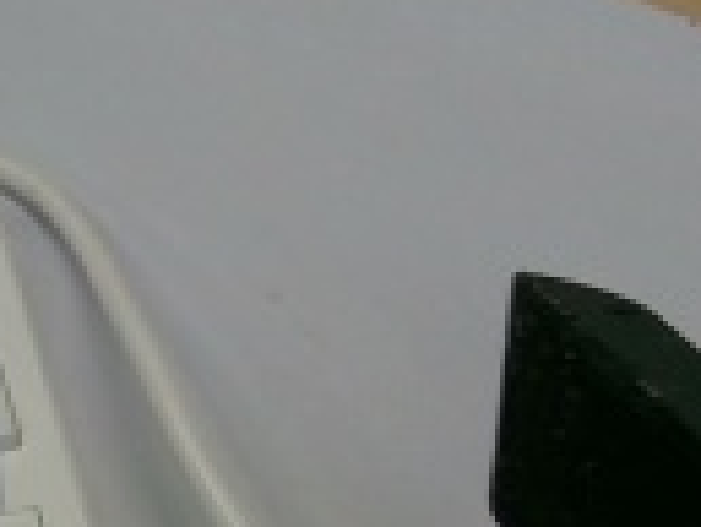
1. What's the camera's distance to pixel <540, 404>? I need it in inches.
About 4.0 inches.
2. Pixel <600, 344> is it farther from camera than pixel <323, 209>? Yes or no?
No
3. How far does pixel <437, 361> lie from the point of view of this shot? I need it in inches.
Somewhere near 11.1 inches.
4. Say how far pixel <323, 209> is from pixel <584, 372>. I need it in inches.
Looks like 8.8 inches.
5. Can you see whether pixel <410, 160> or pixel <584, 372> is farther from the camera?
The farther one is pixel <410, 160>.
